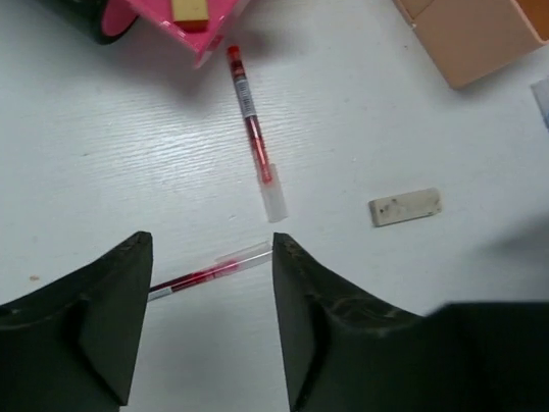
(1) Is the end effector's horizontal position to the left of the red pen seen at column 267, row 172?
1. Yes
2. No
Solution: 1.
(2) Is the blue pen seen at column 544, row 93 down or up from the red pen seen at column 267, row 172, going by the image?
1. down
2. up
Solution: 2.
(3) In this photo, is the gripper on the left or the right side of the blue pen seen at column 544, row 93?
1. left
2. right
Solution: 1.
